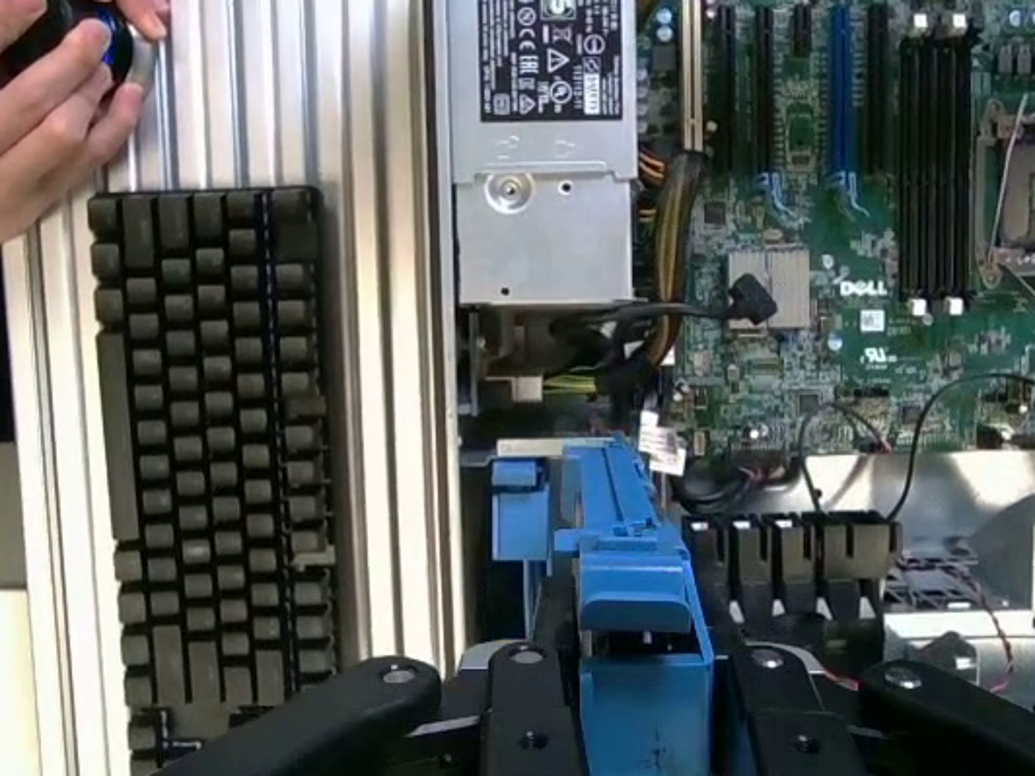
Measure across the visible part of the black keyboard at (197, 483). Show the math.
Physical size ≈ 12.0 cm
Endpoints: (110, 487), (327, 479)
Size in pixels = √((327 - 110)² + (487 - 479)²) = 217 px
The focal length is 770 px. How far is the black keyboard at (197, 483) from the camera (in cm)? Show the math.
Distance from the camera = focal length × physical size / size in pixels = 770 × 12.0 / 217 = 42.6 cm
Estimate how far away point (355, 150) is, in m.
0.437
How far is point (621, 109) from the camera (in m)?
0.272
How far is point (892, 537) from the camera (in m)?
0.362
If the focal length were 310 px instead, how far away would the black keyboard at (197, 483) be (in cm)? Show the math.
Distance from the camera = focal length × physical size / size in pixels = 310 × 12.0 / 217 = 17.1 cm
